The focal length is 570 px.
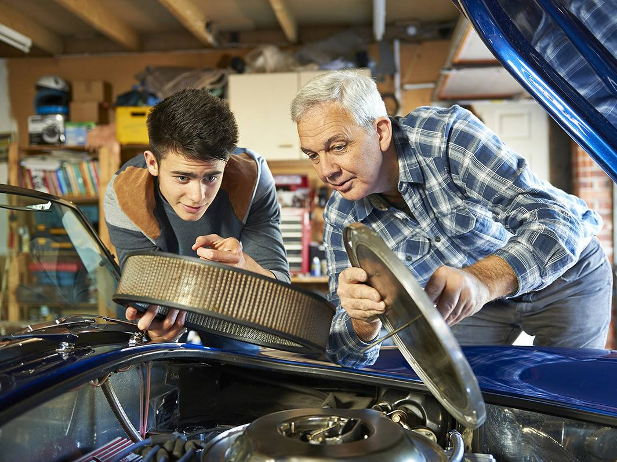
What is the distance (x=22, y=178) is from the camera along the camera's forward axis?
5.51 m

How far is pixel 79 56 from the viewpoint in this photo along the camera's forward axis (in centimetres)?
607

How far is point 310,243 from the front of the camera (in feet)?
17.0

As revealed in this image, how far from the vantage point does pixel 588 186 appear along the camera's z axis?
495 cm

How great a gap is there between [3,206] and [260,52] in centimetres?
418

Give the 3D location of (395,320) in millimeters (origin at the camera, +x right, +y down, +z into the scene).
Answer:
(148, 152, 961)

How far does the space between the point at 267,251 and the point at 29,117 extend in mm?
4512

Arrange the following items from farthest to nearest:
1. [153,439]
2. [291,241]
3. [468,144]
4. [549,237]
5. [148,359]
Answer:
[291,241] → [468,144] → [549,237] → [148,359] → [153,439]

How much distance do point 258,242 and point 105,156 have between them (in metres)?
3.74

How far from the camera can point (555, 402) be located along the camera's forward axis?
40.2 inches

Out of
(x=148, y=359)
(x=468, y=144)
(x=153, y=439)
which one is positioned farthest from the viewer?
(x=468, y=144)

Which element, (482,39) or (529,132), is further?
(529,132)

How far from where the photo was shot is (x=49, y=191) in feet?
18.0

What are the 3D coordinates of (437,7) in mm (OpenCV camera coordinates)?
(1181, -2050, 5184)

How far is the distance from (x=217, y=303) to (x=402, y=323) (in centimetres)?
30

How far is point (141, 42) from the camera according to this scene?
6.05 m

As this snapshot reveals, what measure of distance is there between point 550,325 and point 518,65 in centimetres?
121

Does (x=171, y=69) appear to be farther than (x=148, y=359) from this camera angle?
Yes

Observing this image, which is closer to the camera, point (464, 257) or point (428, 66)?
point (464, 257)

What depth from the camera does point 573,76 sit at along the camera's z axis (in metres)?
1.01

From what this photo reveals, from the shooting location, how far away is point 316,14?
5.41 m

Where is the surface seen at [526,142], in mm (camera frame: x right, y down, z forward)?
(2053, -837, 5311)

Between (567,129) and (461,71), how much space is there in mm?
3558
